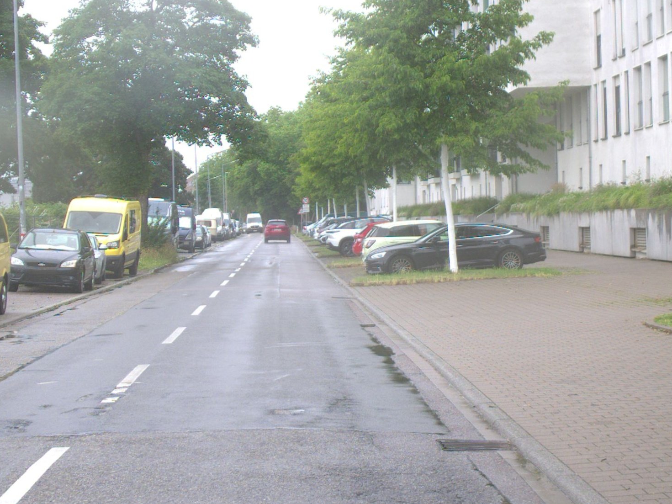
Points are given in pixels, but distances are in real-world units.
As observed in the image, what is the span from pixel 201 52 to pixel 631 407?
5522cm

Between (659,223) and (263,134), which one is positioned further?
(263,134)

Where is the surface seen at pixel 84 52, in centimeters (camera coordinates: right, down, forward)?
(-1046, -823, 6485)

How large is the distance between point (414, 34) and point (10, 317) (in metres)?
15.3

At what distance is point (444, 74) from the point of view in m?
36.2

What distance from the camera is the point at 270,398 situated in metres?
12.7

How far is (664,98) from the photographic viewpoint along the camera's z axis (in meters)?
55.6

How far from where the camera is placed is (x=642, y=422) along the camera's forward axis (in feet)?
35.6

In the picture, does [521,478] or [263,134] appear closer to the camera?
[521,478]

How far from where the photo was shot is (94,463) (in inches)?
365

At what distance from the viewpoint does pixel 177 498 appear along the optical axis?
833 cm

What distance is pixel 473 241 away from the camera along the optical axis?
40.3 m

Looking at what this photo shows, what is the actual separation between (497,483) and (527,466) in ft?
2.21

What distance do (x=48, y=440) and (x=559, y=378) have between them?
5340mm

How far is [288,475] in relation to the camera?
892 cm

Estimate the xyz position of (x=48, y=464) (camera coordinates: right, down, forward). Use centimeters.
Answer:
(-171, 126, 929)

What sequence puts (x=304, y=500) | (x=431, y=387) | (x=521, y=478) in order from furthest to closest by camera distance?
(x=431, y=387)
(x=521, y=478)
(x=304, y=500)

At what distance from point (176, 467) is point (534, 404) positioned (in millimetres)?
3899

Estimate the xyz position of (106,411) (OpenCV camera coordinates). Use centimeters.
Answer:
(-174, 120, 1179)

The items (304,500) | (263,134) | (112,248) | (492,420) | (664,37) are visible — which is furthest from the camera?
(263,134)

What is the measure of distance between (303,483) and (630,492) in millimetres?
1781

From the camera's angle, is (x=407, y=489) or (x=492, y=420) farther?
(x=492, y=420)

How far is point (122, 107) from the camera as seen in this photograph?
6086cm
